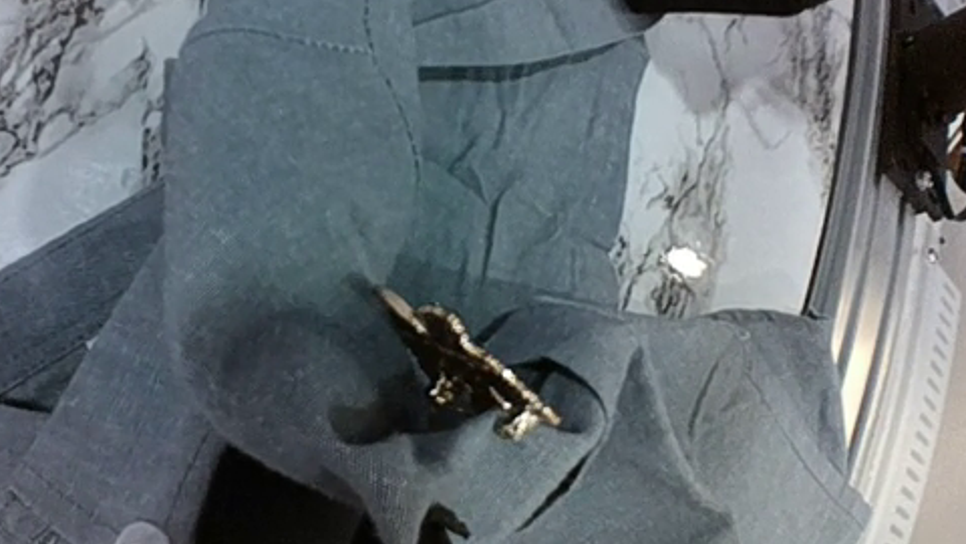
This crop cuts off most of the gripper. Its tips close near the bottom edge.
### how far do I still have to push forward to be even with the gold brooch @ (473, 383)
approximately 1.6 cm

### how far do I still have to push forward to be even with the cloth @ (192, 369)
approximately 1.2 cm

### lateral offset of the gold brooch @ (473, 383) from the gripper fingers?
right 1.1 cm

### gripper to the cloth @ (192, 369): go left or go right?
left

